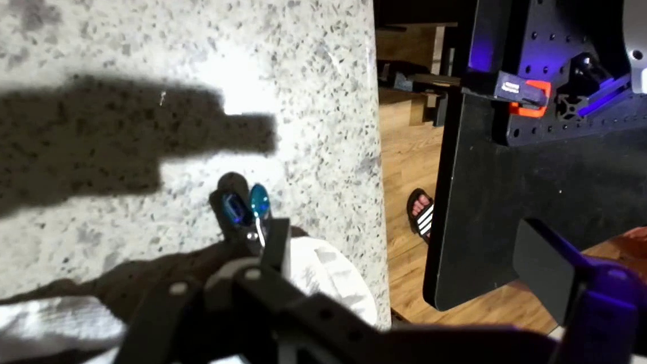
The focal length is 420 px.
> how far away is the spot at pixel (295,93) from the camera in this shot
(Unit: mm)
227
> Determine the distance from the spot at pixel (613,187) to the peg located at (259,201). (Unit: mm)
490
> Measure the straight-line distance from the spot at pixel (229,305) to the spot at pixel (551,162). (Unit: mm)
397
> Which lies at a shorter distance from the camera: the peg located at (259,201) or the spot at pixel (551,162)?
peg located at (259,201)
> distance camera the spot at pixel (613,187)
(Unit: mm)
511
> Please estimate how far the spot at pixel (500,143) lies from the spot at pixel (295,93). (Unit: mm)
206
> please estimate depth for the spot at pixel (131,221)
(Unit: mm)
197
> Estimate how far from the lens the spot at pixel (500,143) is. (Unit: mm)
351
